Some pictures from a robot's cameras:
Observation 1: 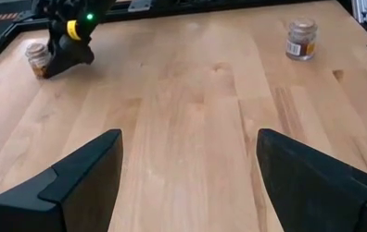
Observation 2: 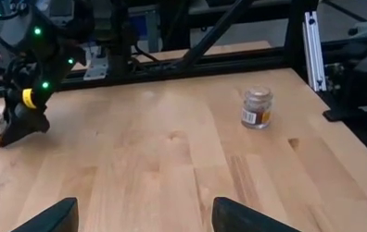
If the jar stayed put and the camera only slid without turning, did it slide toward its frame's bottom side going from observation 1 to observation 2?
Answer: no
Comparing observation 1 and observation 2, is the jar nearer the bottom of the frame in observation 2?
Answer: yes
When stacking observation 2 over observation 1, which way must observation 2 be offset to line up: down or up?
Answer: up
